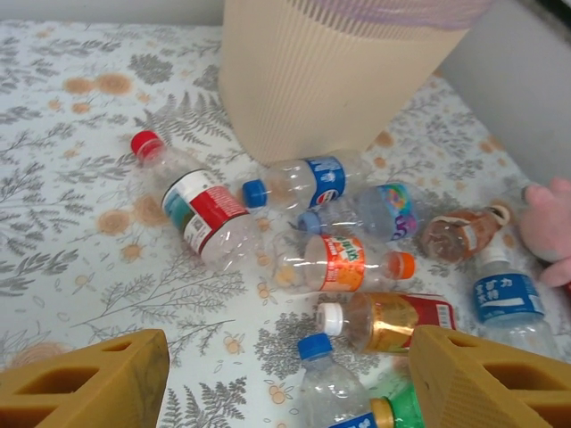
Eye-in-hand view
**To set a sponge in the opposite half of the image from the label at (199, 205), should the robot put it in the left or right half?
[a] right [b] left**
a

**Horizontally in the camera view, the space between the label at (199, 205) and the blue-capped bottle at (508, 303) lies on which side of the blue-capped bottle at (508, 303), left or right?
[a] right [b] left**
b

